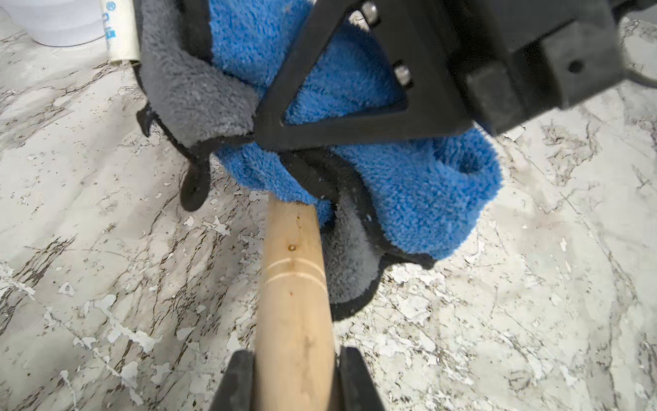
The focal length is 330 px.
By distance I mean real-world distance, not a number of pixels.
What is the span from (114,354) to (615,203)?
33.9 cm

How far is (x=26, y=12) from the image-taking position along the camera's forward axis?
25.1cm

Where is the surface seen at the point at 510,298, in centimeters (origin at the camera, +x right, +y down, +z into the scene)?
(10.4, 4.9, 21.5)

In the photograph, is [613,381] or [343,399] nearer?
[343,399]

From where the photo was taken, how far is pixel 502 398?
185 millimetres

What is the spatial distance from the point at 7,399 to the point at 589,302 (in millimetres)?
314

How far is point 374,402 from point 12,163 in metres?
0.286

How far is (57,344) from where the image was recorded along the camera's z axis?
16.0cm

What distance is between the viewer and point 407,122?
4.06 inches

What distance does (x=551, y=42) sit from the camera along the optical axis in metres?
0.075

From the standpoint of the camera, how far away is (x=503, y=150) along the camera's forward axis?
0.940 feet

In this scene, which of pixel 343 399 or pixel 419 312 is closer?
pixel 343 399

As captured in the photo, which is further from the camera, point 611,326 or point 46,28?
point 46,28

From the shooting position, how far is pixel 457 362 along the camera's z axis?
19.0cm

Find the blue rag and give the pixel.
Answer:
(257, 27)

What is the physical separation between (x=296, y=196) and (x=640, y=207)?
0.271 m

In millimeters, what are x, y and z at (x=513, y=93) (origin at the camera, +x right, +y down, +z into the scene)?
(43, -25, 83)

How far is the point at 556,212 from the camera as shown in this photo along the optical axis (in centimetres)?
25.7

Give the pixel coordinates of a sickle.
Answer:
(292, 300)
